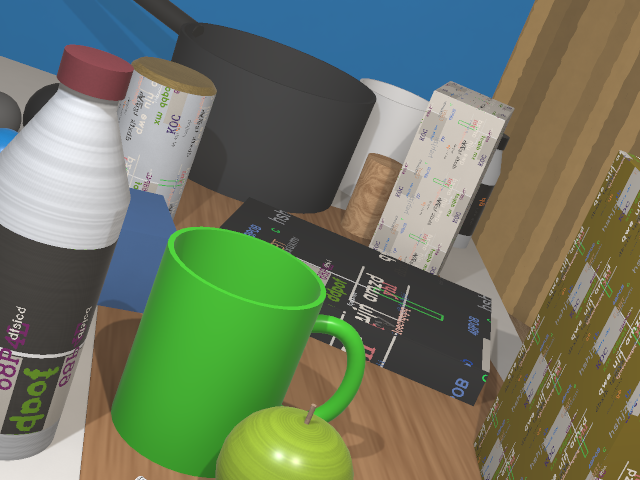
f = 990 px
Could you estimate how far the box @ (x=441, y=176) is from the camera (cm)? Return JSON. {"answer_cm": 82.7}
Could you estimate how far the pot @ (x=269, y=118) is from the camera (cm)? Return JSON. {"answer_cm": 87.4}
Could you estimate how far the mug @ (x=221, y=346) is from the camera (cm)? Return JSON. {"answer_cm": 47.4}
